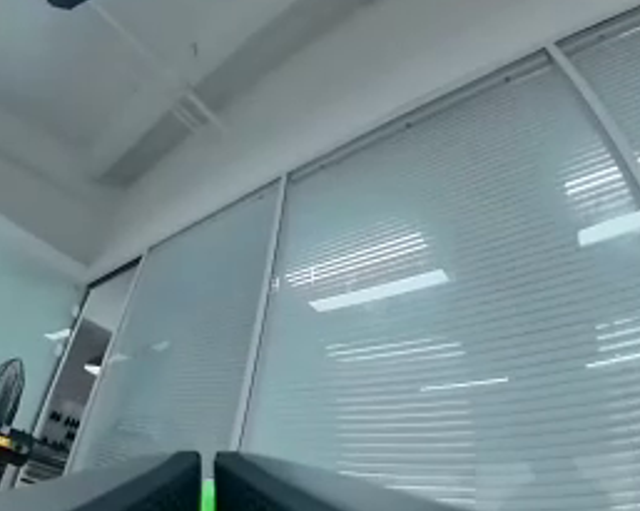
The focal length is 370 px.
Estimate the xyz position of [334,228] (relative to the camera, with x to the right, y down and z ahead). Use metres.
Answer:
(0.051, -0.092, 1.298)

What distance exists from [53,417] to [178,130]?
93.83 inches

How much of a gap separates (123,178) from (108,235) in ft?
2.13

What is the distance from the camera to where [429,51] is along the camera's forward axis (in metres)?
1.50

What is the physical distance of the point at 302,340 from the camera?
111.2 centimetres

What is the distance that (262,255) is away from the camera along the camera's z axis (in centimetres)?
142.6

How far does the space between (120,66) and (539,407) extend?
9.516ft

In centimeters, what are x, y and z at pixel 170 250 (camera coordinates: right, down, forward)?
(-79.8, -3.3, 192.1)

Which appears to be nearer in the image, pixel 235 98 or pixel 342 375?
pixel 342 375

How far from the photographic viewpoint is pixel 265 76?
2475 mm

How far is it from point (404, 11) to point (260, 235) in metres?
1.38

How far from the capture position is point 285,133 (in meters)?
1.84

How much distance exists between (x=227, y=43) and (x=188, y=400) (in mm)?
2055

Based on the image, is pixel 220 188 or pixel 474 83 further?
pixel 220 188

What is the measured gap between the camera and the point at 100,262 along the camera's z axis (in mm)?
2552

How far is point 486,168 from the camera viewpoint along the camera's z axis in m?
1.07

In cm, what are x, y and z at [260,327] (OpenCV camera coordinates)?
(-18.9, 23.7, 121.3)

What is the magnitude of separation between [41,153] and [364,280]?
303.7 cm

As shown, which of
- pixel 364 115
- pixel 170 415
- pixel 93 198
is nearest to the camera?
pixel 170 415

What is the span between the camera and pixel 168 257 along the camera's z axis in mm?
1891

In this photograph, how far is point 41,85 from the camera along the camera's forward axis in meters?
2.29

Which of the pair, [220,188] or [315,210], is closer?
[315,210]

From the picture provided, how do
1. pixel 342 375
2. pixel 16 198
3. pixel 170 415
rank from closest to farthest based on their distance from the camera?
1. pixel 342 375
2. pixel 170 415
3. pixel 16 198
